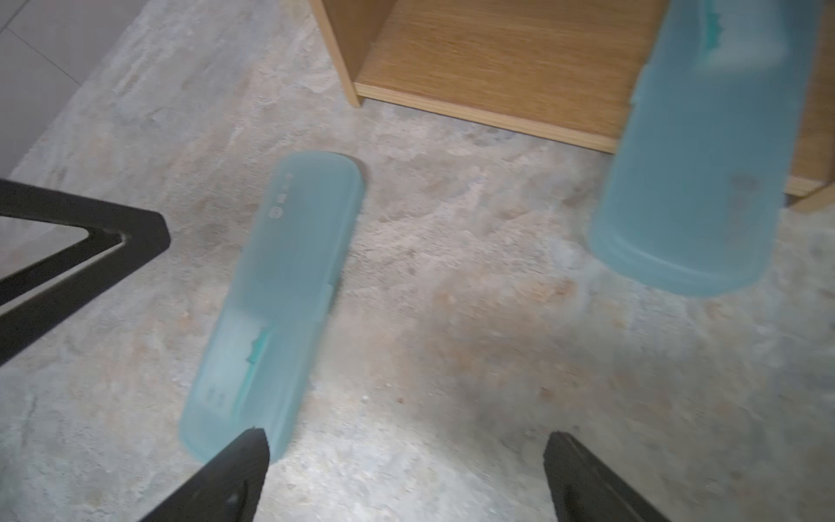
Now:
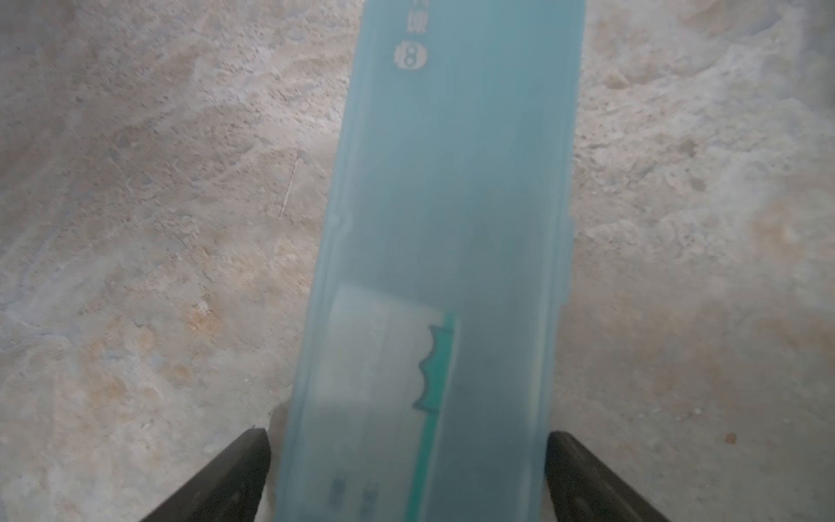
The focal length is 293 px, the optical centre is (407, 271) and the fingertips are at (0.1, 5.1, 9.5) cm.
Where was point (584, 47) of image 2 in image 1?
[369, 201]
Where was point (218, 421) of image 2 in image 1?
[180, 367]
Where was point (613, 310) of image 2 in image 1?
[359, 330]
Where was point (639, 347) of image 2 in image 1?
[367, 350]
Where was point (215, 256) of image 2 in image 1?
[195, 292]
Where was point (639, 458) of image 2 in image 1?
[356, 405]
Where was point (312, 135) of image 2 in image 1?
[246, 239]
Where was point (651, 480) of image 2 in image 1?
[359, 417]
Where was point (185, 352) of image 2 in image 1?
[174, 334]
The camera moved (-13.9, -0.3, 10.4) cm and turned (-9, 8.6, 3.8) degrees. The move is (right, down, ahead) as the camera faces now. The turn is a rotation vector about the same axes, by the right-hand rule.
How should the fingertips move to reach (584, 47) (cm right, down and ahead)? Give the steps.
Match in image 1: (369, 201)
Lens distortion: small
Without the rotation = (369, 201) rotated by (9, -8.6, -3.8) degrees = (313, 151)
Parallax in x = 313 - 584 = -271 px
Pixels from centre = 313 - 407 = -94 px
Depth = (focal length × move right - pixels from centre × move ahead) / parallax = (293 × (-13.9) - (-94) × 10.4) / (-271) = (-4072.7 - (-977.6)) / (-271) = -3095.1 / (-271) = 11.4 cm
Right of the camera ≈ 6.9 cm
Down from the camera ≈ -8.2 cm
From the fingertips = (right, down, depth) - fingertips = (6.9, -8.2, 11.4) - (0.1, 5.1, 9.5) = (6.8, -13.3, 1.9) cm
Between the fingers? no
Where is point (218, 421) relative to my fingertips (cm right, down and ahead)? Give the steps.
Match in image 1: (180, 367)
Lens distortion: small
Without the rotation = (180, 367) rotated by (9, -8.6, -3.8) degrees = (119, 345)
Parallax in x = 119 - 218 = -99 px
Pixels from centre = 119 - 407 = -288 px
Depth = (focal length × move right - pixels from centre × move ahead) / parallax = (293 × (-13.9) - (-288) × 10.4) / (-99) = (-4072.7 - (-2995.2)) / (-99) = -1077.5 / (-99) = 10.9 cm
Right of the camera ≈ -7.1 cm
Down from the camera ≈ 5.1 cm
From the fingertips = (right, down, depth) - fingertips = (-7.1, 5.1, 10.9) - (0.1, 5.1, 9.5) = (-7.2, 0.0, 1.4) cm
Between the fingers? no
